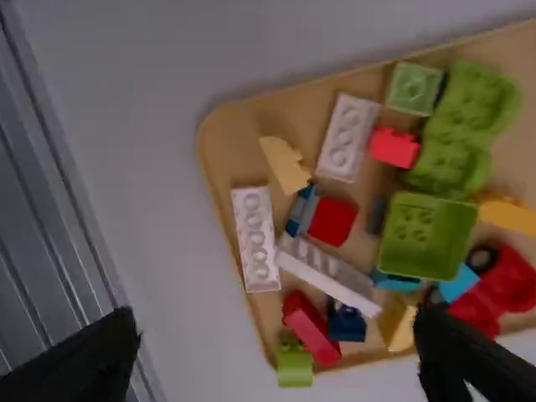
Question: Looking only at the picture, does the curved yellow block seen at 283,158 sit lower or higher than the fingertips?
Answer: higher

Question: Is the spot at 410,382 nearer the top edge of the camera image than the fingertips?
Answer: no

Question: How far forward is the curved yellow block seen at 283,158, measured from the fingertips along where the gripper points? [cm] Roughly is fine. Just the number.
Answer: 17

